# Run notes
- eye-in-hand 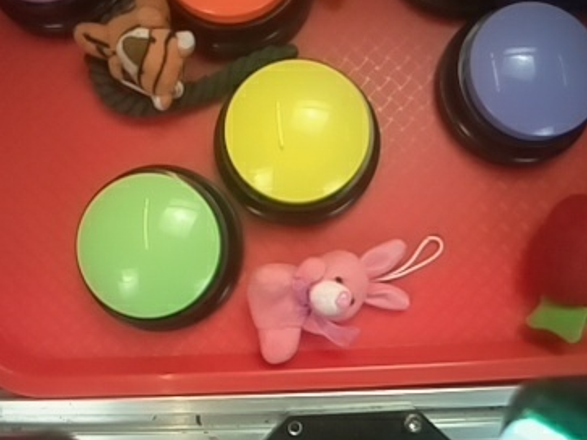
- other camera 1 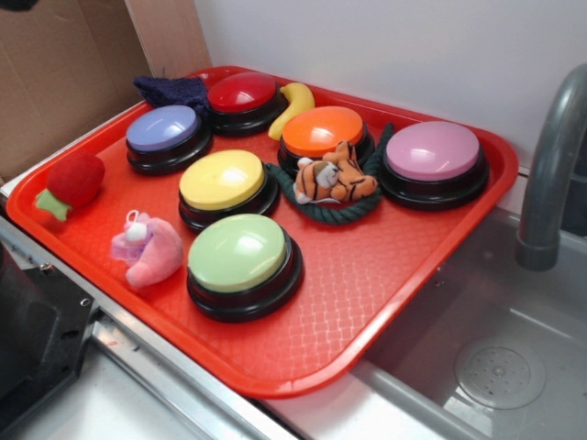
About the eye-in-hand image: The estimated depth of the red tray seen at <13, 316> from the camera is 31.5 centimetres.
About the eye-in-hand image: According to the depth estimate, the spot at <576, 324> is 26.8 centimetres from the camera.
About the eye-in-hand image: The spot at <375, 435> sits 28.2 centimetres from the camera.
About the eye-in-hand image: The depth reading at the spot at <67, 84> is 33.3 centimetres.
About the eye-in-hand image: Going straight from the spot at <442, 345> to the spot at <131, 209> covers 18.9 centimetres.
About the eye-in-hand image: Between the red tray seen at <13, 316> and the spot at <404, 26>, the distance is 29.2 centimetres.
